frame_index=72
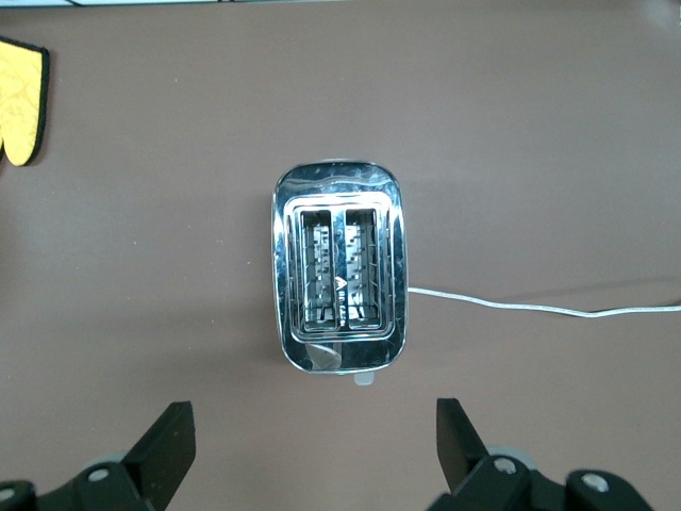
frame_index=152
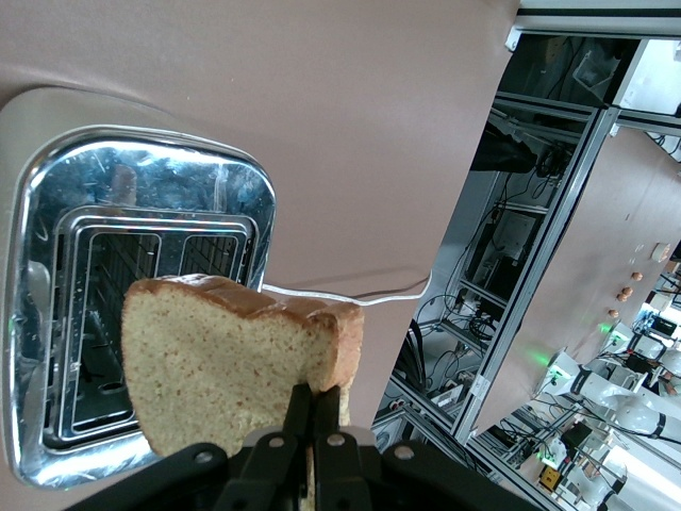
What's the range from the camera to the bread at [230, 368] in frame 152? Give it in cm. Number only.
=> 17.1
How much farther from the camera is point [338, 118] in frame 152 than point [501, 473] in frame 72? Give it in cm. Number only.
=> 41.3
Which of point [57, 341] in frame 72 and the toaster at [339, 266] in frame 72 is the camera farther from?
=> point [57, 341] in frame 72
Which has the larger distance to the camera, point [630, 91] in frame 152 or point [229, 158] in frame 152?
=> point [630, 91] in frame 152
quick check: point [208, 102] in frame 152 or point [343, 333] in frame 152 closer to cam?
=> point [343, 333] in frame 152
